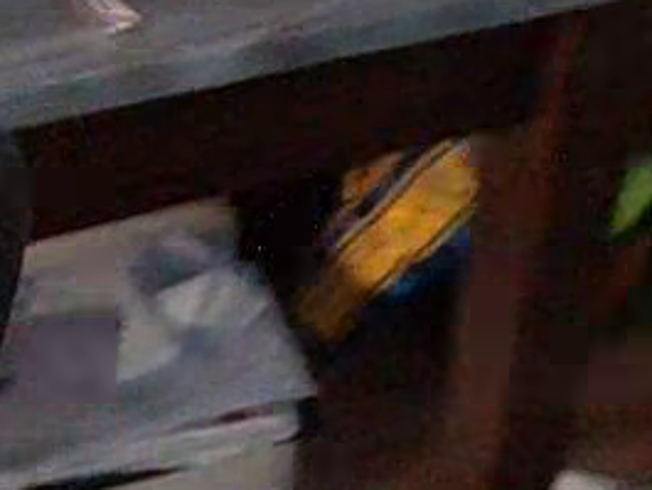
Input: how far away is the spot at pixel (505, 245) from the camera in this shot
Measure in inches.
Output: 22.7 in.
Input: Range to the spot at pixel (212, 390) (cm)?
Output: 84.8 cm.
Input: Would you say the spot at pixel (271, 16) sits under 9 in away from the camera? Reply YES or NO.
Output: NO.
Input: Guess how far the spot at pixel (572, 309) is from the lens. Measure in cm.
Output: 60.1 cm.
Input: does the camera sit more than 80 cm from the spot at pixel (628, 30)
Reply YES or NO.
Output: NO.
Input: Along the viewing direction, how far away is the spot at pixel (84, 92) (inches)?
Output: 13.8 in.
